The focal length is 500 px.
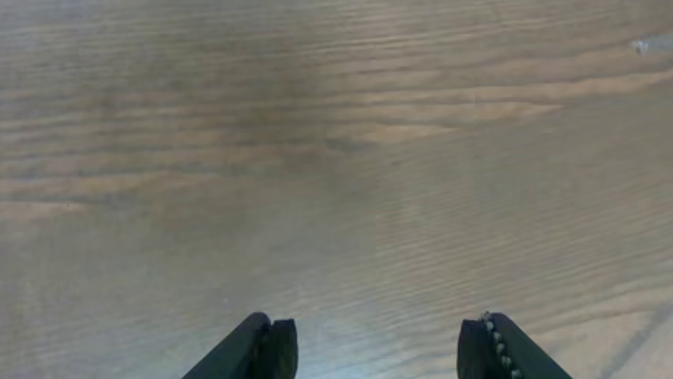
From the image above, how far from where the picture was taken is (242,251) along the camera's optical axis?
1.151 feet

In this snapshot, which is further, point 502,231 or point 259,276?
point 502,231

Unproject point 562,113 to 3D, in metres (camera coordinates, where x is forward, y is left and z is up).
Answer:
(0.413, -0.194, 0.065)

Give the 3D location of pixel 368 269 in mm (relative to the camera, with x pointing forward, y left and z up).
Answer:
(358, -24, -57)

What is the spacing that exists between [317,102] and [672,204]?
31.1 centimetres

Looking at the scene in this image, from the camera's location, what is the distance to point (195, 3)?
1.290ft

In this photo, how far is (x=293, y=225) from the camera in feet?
1.180

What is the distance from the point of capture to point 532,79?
16.46 inches

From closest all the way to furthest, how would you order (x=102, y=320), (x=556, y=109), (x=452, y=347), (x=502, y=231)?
(x=102, y=320) < (x=452, y=347) < (x=502, y=231) < (x=556, y=109)

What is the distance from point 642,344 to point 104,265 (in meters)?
0.391

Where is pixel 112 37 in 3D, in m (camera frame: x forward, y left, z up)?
(0.377, 0.164, 0.112)

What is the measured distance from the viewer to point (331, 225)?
0.363 m

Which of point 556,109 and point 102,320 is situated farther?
point 556,109

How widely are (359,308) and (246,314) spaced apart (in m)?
0.075

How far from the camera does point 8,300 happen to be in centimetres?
32.5

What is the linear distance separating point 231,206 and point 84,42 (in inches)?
6.37

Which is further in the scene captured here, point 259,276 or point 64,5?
point 64,5

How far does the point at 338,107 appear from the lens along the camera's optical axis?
38.7 cm

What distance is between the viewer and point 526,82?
0.416m

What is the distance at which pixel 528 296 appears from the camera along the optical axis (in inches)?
14.51

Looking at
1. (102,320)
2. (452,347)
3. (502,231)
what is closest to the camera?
(102,320)

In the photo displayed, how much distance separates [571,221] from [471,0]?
0.210 meters

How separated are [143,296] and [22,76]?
6.92 inches
